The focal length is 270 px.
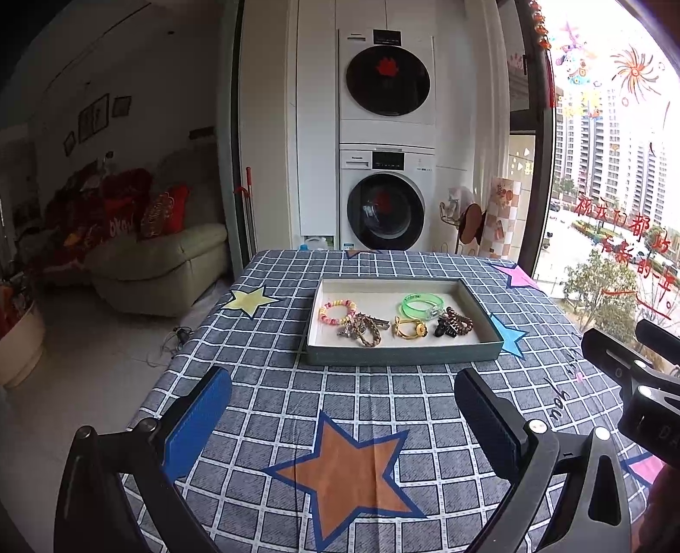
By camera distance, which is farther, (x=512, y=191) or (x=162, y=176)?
(x=162, y=176)

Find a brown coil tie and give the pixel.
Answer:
[460,319]

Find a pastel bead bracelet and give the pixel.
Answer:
(337, 311)

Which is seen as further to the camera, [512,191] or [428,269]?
[512,191]

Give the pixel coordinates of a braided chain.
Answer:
[364, 329]

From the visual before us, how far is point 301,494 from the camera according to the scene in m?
0.189

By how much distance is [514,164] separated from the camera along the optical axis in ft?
4.391

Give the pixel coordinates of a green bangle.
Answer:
[421, 306]

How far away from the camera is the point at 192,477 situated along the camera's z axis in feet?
0.612

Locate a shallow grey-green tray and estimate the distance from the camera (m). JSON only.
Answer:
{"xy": [404, 355], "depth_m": 0.341}

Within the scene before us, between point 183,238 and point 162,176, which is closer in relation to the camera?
point 183,238

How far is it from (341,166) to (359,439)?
154.6 cm

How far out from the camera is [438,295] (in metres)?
0.520

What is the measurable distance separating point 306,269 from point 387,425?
0.451m

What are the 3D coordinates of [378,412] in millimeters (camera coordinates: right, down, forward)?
(45, 158, 281)

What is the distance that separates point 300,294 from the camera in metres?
0.536

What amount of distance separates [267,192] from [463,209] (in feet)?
3.677

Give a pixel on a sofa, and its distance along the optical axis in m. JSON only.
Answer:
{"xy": [157, 260], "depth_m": 1.064}

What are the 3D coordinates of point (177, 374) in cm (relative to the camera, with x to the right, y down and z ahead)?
(-24.1, 14.2, 32.1)

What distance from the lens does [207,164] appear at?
5.099 ft

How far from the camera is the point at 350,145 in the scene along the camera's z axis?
1478 mm

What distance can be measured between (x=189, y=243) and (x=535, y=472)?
1341 millimetres

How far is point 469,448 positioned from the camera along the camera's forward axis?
0.729 ft
